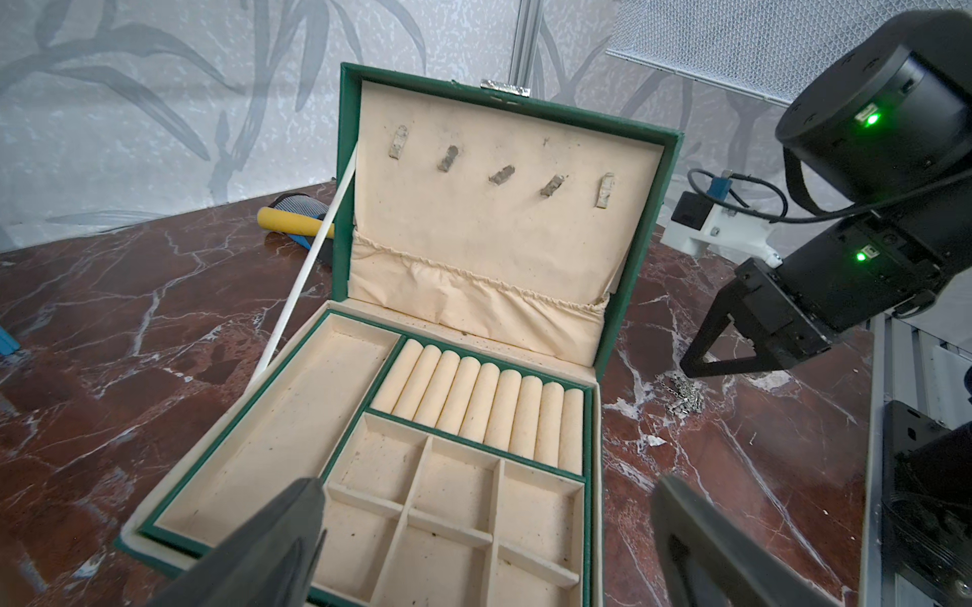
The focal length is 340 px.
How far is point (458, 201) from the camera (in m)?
0.263
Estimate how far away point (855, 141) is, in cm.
17.4
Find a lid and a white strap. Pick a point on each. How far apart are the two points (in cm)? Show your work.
Lid: pixel (494, 222), depth ≈ 26.3 cm
White strap: pixel (352, 163), depth ≈ 26.2 cm
Gap across the image ≈ 11.7 cm
Depth gap = 26.3 - 26.2 = 0.1 cm
Straight-line distance = √(gap across the image² + depth gap²) = √(11.7² + 0.1²) = 11.7 cm
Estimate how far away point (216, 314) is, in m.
0.327
